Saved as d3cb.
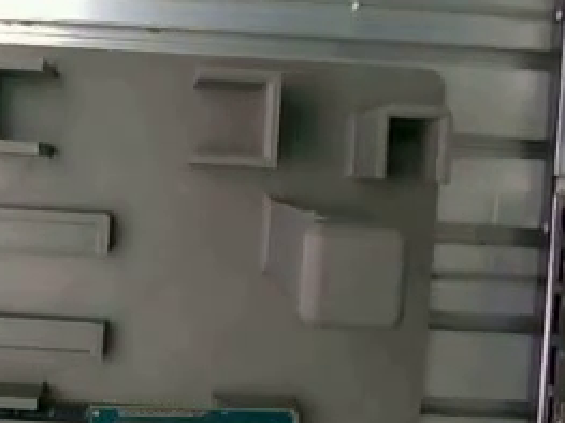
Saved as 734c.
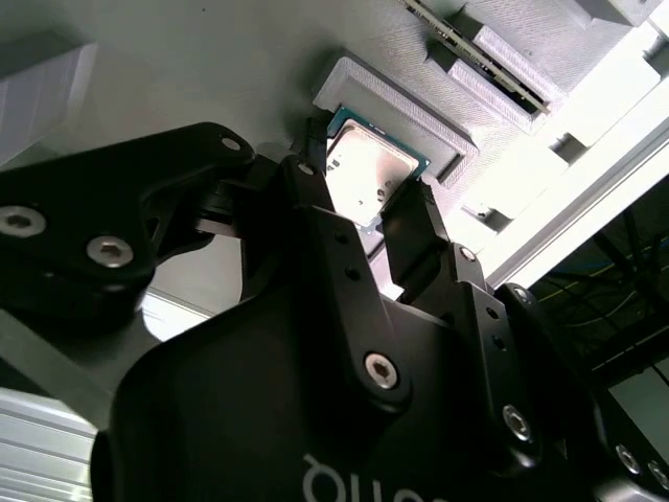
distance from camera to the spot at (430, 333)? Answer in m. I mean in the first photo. approx. 0.399 m
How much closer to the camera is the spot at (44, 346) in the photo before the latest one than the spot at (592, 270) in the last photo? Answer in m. 0.865 m
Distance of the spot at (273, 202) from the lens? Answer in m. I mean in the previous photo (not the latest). approx. 0.362 m
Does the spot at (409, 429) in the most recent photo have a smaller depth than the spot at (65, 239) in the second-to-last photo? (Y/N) Y
